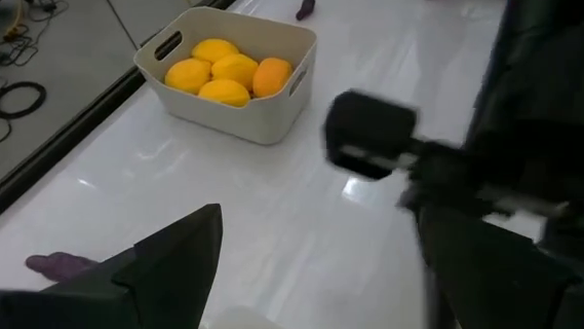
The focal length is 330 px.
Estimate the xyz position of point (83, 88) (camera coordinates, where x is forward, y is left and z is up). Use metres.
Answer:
(1.818, 1.159, 0.419)

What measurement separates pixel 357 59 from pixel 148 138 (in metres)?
0.319

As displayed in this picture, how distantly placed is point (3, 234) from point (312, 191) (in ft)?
1.097

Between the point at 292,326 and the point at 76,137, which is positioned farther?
the point at 76,137

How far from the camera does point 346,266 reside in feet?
1.031

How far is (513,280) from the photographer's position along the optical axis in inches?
2.57

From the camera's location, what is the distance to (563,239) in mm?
146

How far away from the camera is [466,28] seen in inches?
21.14

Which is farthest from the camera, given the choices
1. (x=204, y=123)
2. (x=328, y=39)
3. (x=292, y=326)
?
(x=328, y=39)

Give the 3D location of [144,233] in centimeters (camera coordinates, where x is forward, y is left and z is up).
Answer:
(34.3, 15.4, -7.2)

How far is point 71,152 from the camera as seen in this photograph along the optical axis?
41.4 cm

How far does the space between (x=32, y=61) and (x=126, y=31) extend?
1.951 ft

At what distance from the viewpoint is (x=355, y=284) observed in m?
0.304

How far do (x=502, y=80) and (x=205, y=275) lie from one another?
0.153 m

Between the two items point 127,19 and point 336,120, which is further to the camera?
point 127,19

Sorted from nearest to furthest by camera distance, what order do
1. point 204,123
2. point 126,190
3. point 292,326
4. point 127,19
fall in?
point 292,326 → point 126,190 → point 204,123 → point 127,19

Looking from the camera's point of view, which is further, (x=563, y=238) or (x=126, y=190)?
(x=126, y=190)

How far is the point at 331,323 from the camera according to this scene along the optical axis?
11.22 inches

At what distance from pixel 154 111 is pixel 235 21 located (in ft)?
0.538

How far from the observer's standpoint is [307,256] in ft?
1.056

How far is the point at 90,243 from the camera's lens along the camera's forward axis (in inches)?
13.32

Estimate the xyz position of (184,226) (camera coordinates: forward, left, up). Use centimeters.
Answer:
(8.4, 2.7, -1.6)

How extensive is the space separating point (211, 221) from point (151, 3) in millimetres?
2733
